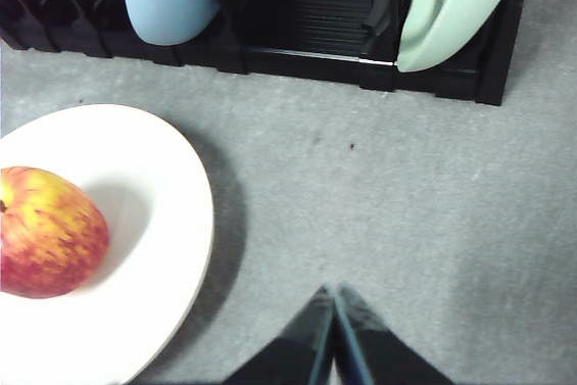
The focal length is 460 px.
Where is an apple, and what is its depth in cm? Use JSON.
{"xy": [47, 233], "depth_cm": 23.9}
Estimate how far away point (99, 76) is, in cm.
36.5
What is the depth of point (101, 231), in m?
0.274
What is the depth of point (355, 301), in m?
0.118
